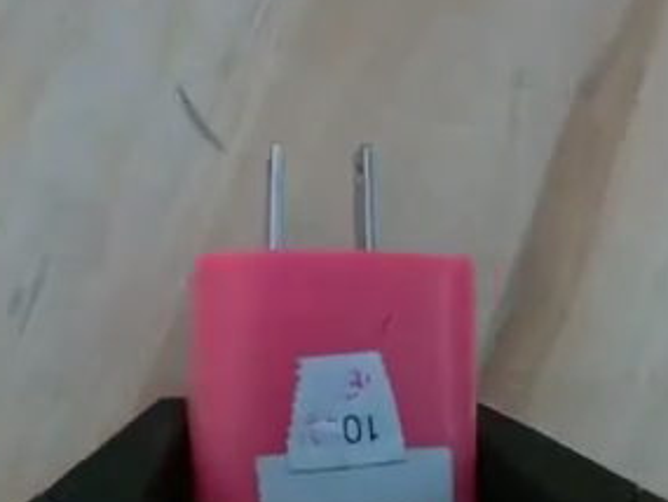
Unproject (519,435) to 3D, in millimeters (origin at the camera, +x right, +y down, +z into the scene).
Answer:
(22, 22, 92)

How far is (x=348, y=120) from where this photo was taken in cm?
12.8

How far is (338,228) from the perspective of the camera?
123 mm

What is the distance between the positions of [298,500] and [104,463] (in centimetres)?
2.1

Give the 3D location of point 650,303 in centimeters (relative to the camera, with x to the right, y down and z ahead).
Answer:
(5.0, 0.9, 12.8)

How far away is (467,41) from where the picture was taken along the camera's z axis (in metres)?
0.134

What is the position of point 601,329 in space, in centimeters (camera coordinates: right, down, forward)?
(4.2, 1.3, 12.6)

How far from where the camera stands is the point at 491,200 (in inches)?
5.05

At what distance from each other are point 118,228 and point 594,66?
0.084 m

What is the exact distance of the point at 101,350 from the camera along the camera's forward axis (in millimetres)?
114

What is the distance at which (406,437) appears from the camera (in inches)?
3.27

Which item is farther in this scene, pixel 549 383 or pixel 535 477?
pixel 549 383

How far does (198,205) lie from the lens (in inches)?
4.77

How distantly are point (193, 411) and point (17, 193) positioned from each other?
0.178 ft

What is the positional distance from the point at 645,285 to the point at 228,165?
70 millimetres

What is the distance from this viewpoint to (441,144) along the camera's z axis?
0.424 feet

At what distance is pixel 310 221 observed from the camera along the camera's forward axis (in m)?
0.123

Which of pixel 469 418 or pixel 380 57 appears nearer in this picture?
pixel 469 418

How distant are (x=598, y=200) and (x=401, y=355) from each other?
0.062 meters

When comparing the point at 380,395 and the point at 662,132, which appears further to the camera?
the point at 662,132

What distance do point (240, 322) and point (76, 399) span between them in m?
0.044
